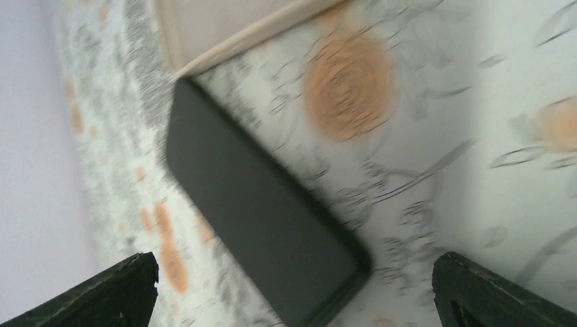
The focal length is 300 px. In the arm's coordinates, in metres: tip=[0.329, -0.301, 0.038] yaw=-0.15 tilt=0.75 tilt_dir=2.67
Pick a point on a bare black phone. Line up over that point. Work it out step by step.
Bare black phone: pixel (265, 218)
Going straight down, the gripper lands at: (341, 239)
Offset right in the picture ~ -0.041 m
Offset up in the picture ~ -0.002 m
Picture right, in the arm's axes = (cos(yaw), sin(yaw)) = (cos(-0.15), sin(-0.15)) = (0.989, -0.149)
Picture up, in the arm's axes = (-sin(yaw), cos(yaw)) = (0.149, 0.989)
Move = offset right * picture right + offset up * picture up = -0.041 * (0.989, -0.149) + (-0.002) * (0.149, 0.989) = (-0.041, 0.004) m
New position = tip + move = (0.329, -0.301) + (-0.041, 0.004) = (0.288, -0.297) m
Distance to move = sqrt((-0.041)**2 + 0.004**2) = 0.041 m
Lined up already (within 0.02 m)? 0.041 >= 0.02, so no
